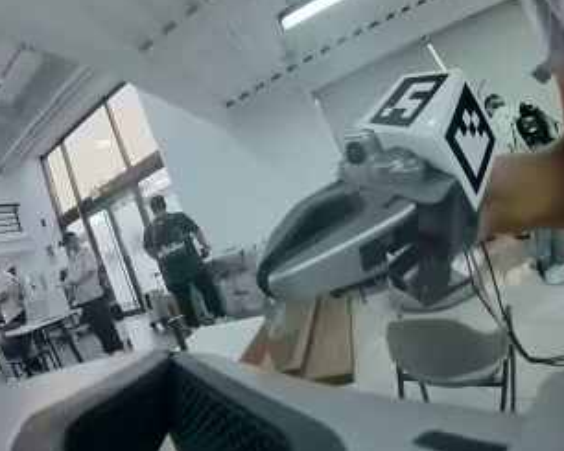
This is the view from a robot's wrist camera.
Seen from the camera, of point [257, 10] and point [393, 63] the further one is point [393, 63].
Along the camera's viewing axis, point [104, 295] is 2.59 metres out.
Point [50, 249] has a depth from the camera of 4.60 metres.
